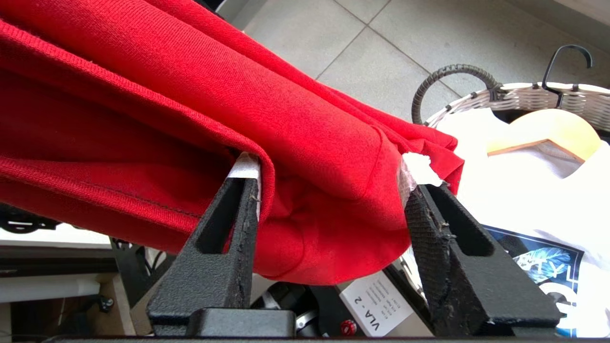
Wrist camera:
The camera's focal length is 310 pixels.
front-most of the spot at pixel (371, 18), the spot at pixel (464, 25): spot at pixel (464, 25)
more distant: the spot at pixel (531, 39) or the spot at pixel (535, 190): spot at pixel (531, 39)
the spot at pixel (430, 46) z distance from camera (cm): 86.7
